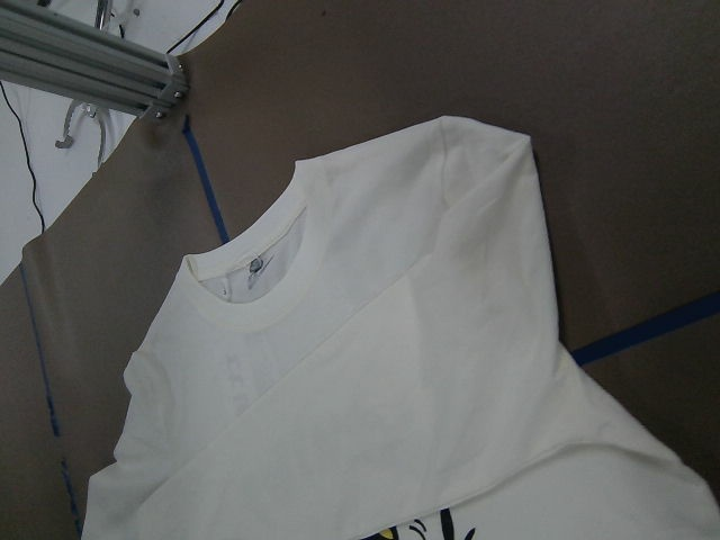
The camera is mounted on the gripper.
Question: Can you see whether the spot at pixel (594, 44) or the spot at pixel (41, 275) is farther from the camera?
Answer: The spot at pixel (41, 275)

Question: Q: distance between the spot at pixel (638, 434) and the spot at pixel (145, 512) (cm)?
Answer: 50.4 cm

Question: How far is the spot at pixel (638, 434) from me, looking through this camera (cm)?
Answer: 28.7 cm

